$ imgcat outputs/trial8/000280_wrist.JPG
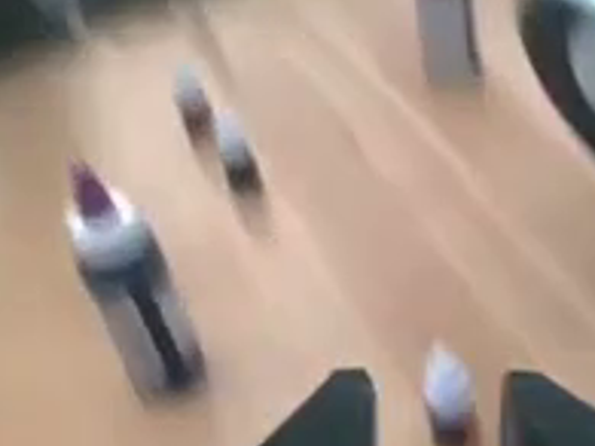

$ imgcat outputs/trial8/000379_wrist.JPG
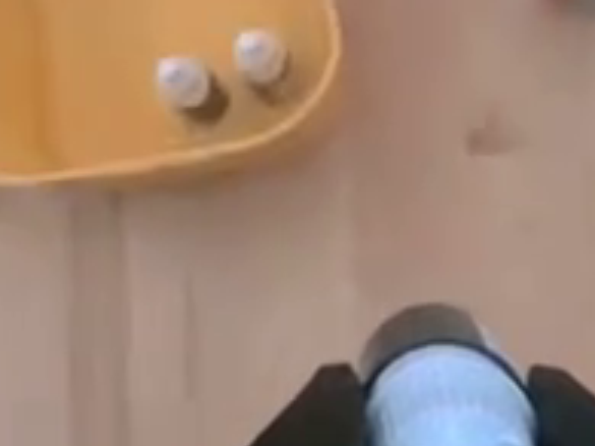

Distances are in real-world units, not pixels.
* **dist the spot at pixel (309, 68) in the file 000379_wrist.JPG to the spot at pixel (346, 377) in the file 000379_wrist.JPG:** 30.3 cm
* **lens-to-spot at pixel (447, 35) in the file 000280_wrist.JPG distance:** 58.5 cm
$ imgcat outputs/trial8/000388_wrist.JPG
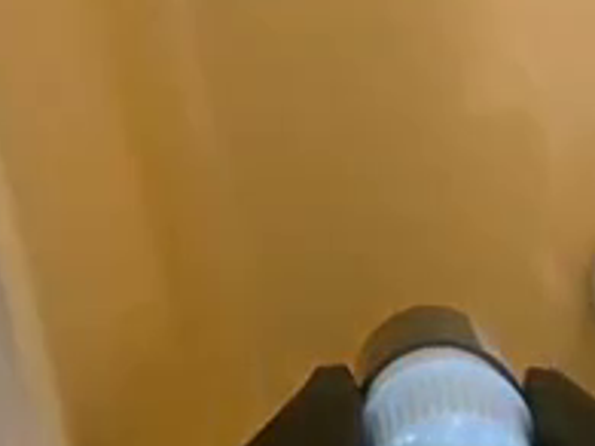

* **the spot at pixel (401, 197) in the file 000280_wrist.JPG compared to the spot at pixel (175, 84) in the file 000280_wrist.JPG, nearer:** the spot at pixel (401, 197) in the file 000280_wrist.JPG
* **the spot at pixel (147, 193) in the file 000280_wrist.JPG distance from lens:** 57.9 cm
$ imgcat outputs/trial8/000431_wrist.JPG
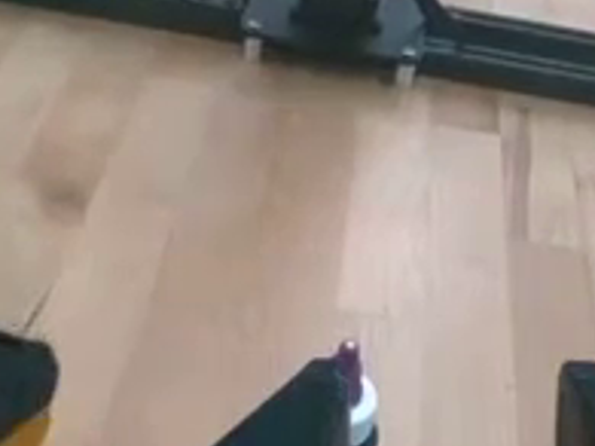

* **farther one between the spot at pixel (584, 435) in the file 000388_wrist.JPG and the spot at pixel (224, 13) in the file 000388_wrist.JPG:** the spot at pixel (224, 13) in the file 000388_wrist.JPG
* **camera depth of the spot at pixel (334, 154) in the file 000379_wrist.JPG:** 38.8 cm
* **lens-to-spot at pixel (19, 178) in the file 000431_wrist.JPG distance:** 56.6 cm
